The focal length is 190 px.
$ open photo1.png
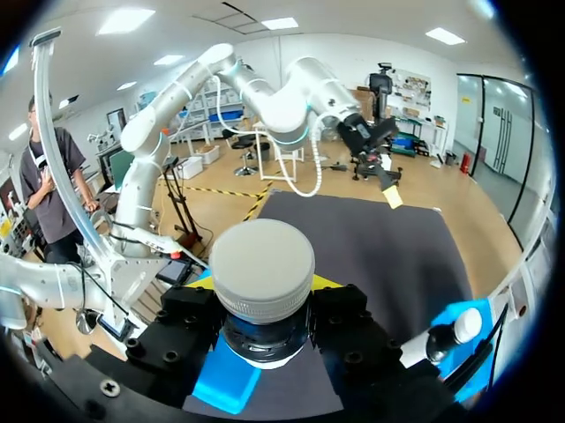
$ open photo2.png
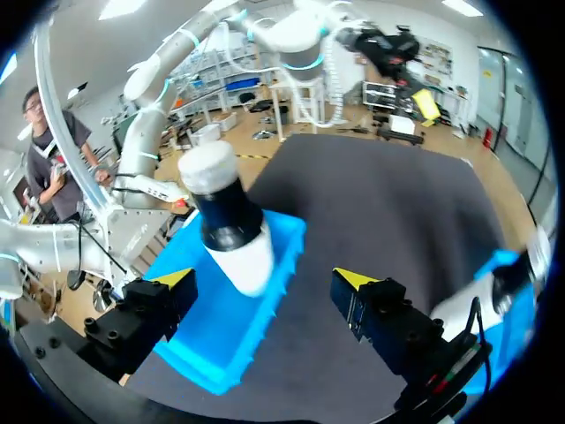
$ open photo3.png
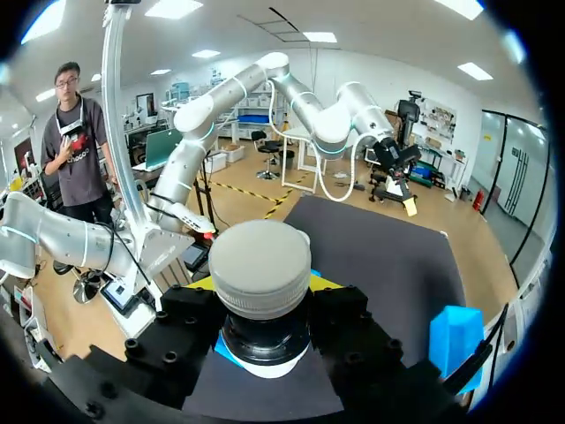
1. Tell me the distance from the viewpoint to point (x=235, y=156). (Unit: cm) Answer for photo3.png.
325.7 cm
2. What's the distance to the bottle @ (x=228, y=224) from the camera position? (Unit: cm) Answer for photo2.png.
13.5 cm
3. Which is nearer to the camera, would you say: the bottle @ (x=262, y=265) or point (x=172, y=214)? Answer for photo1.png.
the bottle @ (x=262, y=265)
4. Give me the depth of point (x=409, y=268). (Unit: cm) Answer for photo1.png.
36.0 cm
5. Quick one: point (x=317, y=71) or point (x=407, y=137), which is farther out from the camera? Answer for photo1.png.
point (x=407, y=137)
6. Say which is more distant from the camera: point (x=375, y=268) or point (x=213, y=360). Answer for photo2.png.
point (x=375, y=268)
